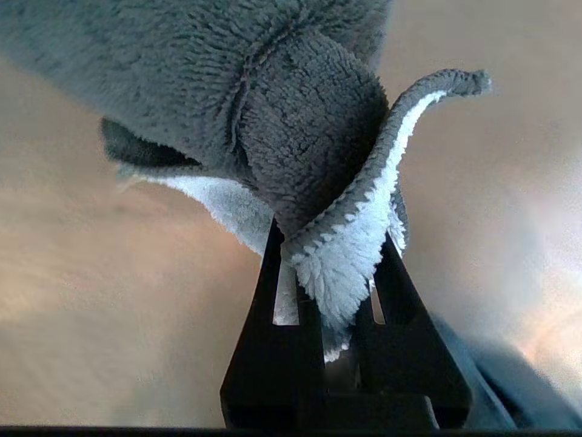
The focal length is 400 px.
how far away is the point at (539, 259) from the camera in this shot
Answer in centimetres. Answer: 56.6 cm
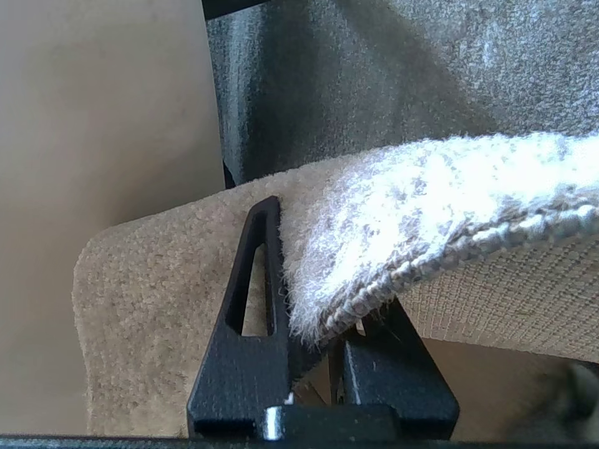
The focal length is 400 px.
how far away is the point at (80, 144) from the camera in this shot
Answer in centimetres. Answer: 19.0 cm
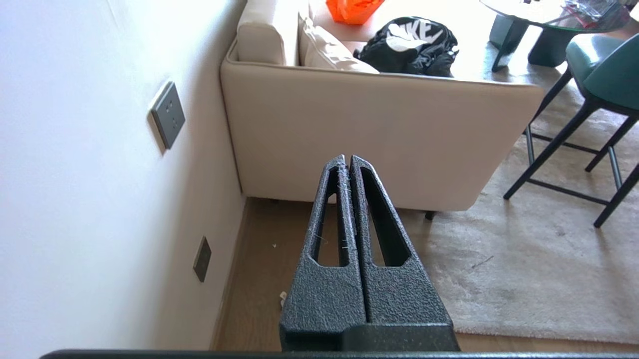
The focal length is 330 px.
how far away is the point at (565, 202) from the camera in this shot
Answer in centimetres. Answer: 144.4 cm
